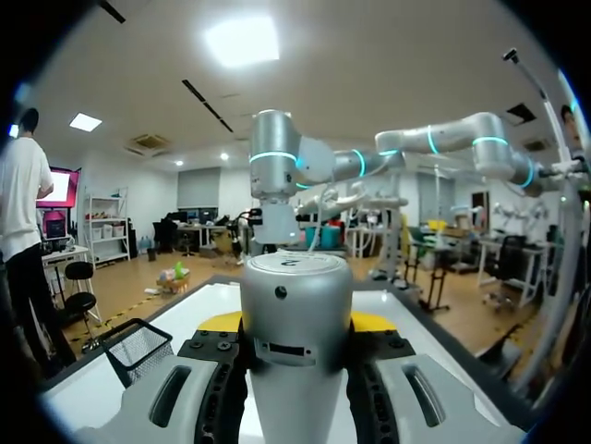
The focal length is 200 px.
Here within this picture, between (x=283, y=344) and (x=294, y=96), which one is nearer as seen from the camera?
(x=283, y=344)

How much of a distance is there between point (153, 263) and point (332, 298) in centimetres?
462.2

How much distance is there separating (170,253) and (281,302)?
550.3 cm

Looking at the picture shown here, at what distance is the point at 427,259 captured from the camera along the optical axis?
3.365m

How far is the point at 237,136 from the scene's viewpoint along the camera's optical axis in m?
3.491

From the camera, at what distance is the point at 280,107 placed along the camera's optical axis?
2530 millimetres

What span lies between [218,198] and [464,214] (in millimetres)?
5989

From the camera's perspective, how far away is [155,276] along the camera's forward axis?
259.5 cm

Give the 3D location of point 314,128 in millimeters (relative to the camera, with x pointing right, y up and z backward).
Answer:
(256, 1847, -3243)

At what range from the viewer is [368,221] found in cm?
485.6

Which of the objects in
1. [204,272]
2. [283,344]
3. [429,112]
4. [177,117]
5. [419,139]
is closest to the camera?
[283,344]

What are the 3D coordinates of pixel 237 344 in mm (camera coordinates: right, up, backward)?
(-27, -49, -70)

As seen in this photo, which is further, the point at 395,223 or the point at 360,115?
the point at 360,115

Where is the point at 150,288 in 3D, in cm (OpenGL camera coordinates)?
(-213.8, -84.3, -210.9)

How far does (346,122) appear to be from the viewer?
294.0 centimetres

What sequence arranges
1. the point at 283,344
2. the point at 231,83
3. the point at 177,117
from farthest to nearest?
1. the point at 177,117
2. the point at 231,83
3. the point at 283,344

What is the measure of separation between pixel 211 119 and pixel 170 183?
3243 millimetres

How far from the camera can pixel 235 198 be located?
4.905 metres

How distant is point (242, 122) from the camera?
115.78 inches

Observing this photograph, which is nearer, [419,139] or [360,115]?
[419,139]

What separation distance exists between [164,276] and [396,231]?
286.3 centimetres

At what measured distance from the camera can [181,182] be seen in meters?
4.886

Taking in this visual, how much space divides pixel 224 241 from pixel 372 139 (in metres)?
3.528
